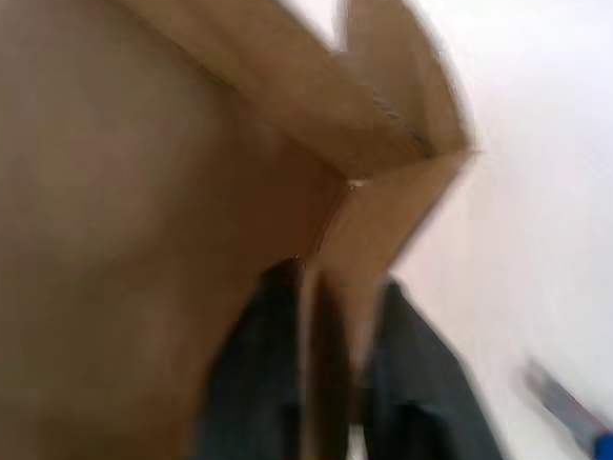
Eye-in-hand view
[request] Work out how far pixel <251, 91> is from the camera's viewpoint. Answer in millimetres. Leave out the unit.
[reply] 116
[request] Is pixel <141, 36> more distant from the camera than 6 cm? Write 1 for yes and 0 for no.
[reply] 1
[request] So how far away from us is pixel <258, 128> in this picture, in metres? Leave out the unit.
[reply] 0.121
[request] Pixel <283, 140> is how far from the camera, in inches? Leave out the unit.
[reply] 4.8
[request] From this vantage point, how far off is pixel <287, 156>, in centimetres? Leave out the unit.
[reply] 12.3
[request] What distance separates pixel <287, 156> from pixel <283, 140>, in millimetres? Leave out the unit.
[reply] 5
